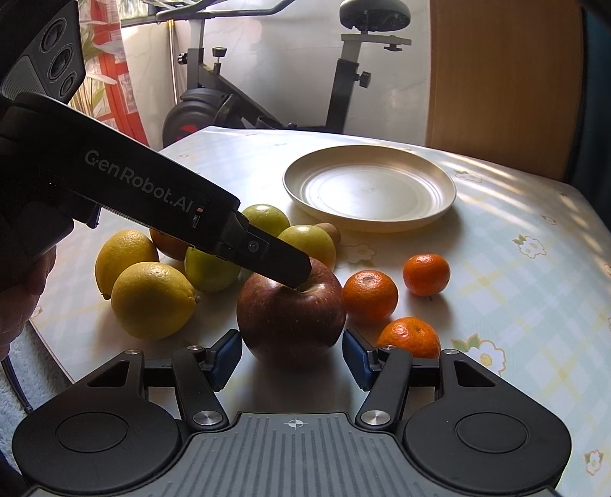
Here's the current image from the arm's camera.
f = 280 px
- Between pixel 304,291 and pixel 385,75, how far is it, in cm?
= 109.3
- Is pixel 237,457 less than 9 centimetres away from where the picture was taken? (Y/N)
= Y
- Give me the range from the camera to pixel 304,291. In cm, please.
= 12.9
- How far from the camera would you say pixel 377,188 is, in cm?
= 31.6
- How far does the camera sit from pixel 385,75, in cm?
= 85.8
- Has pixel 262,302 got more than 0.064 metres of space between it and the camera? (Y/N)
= Y
